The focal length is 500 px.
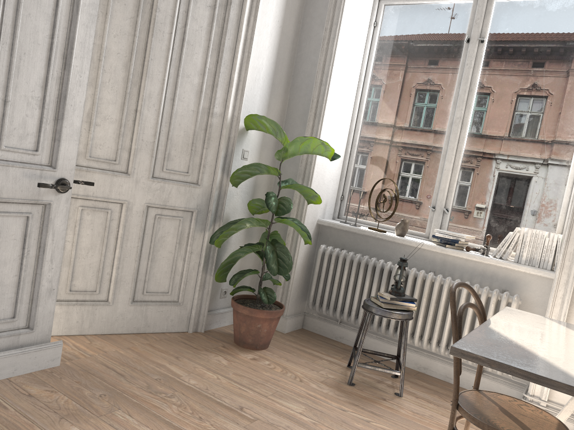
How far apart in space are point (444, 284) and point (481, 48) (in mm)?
1795

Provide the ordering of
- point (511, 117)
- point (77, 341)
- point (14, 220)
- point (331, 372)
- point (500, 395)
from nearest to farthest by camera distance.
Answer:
1. point (500, 395)
2. point (14, 220)
3. point (77, 341)
4. point (331, 372)
5. point (511, 117)

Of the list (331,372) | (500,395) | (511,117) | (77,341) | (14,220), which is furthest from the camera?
(511,117)

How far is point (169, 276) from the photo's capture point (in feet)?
11.4

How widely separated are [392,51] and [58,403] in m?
3.48

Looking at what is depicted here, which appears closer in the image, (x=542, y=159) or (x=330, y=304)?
(x=542, y=159)

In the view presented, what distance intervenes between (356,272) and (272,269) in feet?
2.68

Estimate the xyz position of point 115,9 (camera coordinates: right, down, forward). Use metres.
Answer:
(-1.04, -1.27, 3.01)

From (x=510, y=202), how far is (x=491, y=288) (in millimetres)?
655

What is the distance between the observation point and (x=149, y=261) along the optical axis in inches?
133

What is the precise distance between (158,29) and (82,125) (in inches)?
30.5

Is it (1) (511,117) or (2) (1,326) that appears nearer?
(2) (1,326)

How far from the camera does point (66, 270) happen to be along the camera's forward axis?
3.10 metres

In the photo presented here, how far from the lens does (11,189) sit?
2.37m

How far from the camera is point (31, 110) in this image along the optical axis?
2.40 m

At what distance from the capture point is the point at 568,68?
11.2 feet

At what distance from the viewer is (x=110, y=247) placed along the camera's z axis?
3227 millimetres

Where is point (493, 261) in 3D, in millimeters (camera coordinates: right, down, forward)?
(1399, 284, 3366)

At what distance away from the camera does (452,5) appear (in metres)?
3.86

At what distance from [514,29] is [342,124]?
1.43 m

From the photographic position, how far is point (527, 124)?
3555mm

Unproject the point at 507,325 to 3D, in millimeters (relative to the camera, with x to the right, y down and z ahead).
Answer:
(943, 456, 2131)
